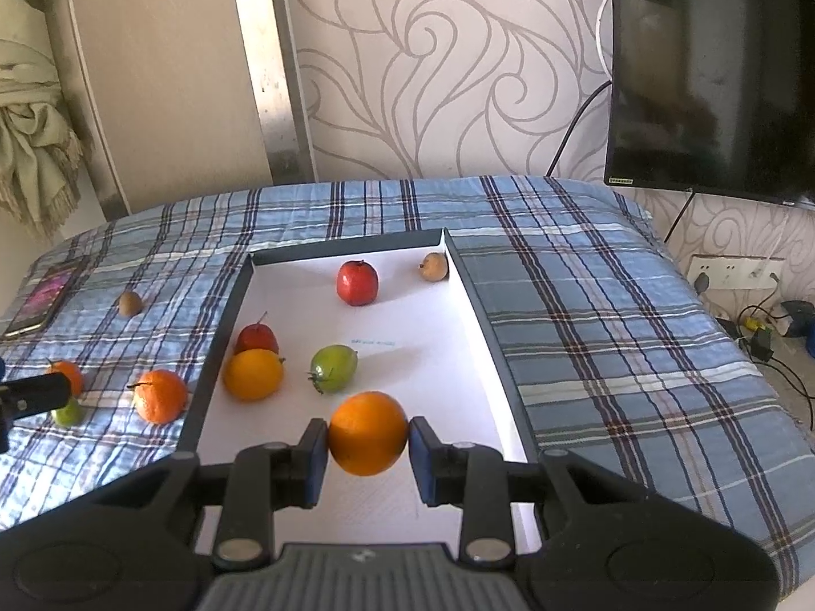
<question>Suppose a camera move to centre the small red fruit at (257, 339) is too large. Which side of centre will the small red fruit at (257, 339) end up on, right or left?</question>
<answer>right</answer>
<question>If I tell a helper to swap the small brown fruit at (434, 266) with the small red fruit at (257, 339), in which direction would they carry the small red fruit at (257, 339) across the image, right or left?</question>
<answer>right</answer>
